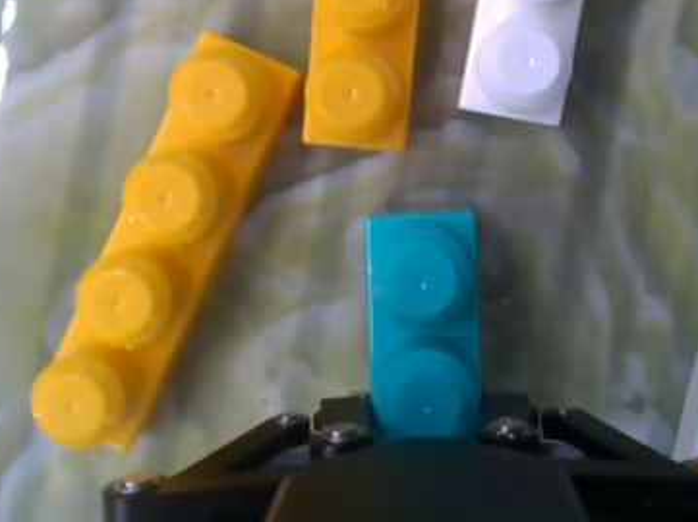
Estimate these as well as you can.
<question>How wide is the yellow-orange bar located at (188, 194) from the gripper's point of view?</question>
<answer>That'd be about 1.2 inches.</answer>
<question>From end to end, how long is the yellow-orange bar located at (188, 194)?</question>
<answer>Around 4.8 inches long.</answer>
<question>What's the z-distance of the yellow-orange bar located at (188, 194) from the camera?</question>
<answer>Its depth is about 9.6 inches.</answer>
